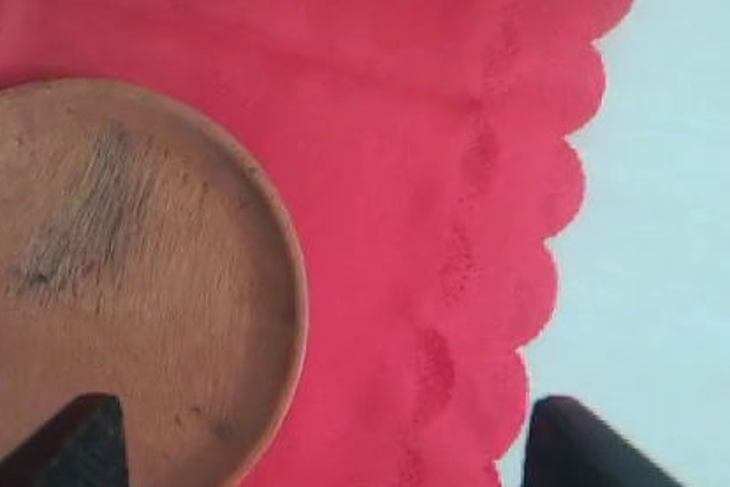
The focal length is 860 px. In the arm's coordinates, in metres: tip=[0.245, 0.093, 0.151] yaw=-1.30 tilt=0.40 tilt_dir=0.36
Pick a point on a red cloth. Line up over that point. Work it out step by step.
Red cloth: at (386, 0)
Going straight down, the gripper lands at: (335, 342)
Error right in the image ≈ 0.015 m
Error up in the image ≈ 0.115 m
Image right, in the arm's axes = (cos(yaw), sin(yaw)) = (cos(-1.30), sin(-1.30)) = (0.267, -0.964)
Image up, in the arm's axes = (-sin(yaw), cos(yaw)) = (0.964, 0.267)
Move = error right * image right + error up * image up = 0.015 * (0.267, -0.964) + 0.115 * (0.964, 0.267) = (0.115, 0.016) m
Target = tip + move = (0.245, 0.093) + (0.115, 0.016) = (0.360, 0.109) m
Distance to move = sqrt(0.115^2 + 0.016^2) = 0.116 m
Lined up already (within 0.02 m)? 0.116 >= 0.02, so no
